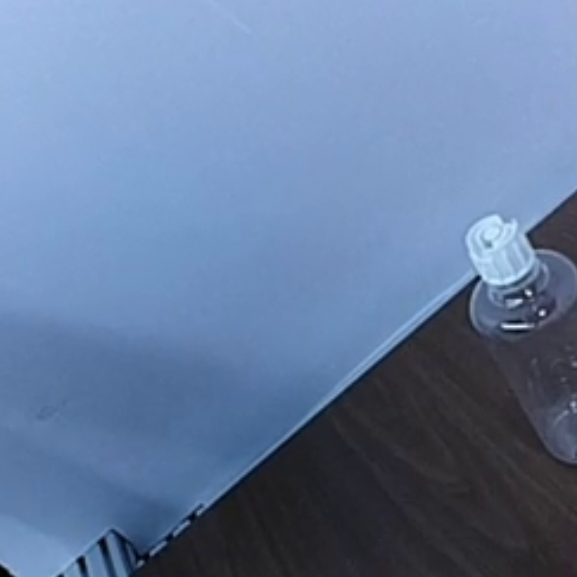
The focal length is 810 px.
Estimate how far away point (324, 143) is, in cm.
65.5
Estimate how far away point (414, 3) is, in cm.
62.7
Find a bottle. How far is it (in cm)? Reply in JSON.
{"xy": [533, 309], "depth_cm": 43.6}
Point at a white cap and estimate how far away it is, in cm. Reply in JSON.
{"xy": [502, 250], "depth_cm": 41.8}
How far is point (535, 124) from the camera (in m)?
0.736
